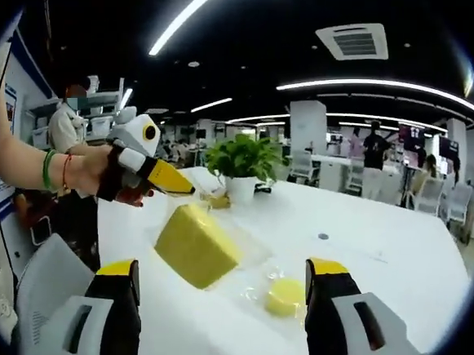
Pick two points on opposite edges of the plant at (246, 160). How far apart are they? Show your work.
Actual span: about 17.5 cm
Edges: (245, 176), (249, 137)
Span in pixels = sqrt((249 - 245)^2 + (176 - 137)^2) = 39 px
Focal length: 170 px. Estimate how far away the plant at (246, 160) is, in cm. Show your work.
Depth = focal length * actual span / span in pixels = 170 * 17.5 / 39 = 76.3 cm
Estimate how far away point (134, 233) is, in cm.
54.5
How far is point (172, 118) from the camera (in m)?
5.838
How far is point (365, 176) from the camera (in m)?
1.986
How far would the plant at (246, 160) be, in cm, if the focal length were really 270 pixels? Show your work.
Depth = focal length * actual span / span in pixels = 270 * 17.5 / 39 = 121.2 cm
